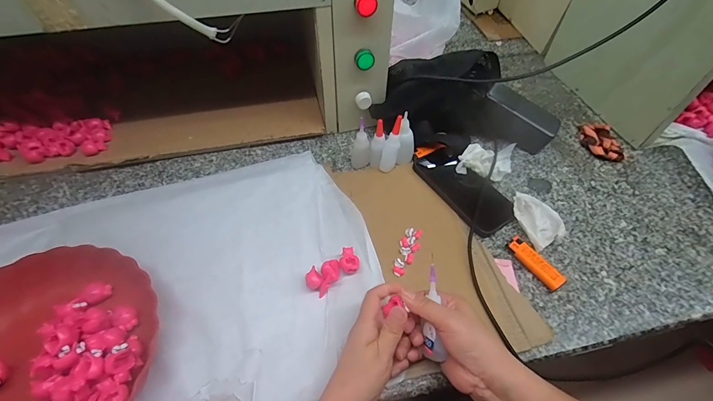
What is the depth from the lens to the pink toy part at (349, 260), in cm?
42.7
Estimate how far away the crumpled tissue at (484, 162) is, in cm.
54.7
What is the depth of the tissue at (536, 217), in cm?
48.7
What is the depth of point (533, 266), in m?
0.440
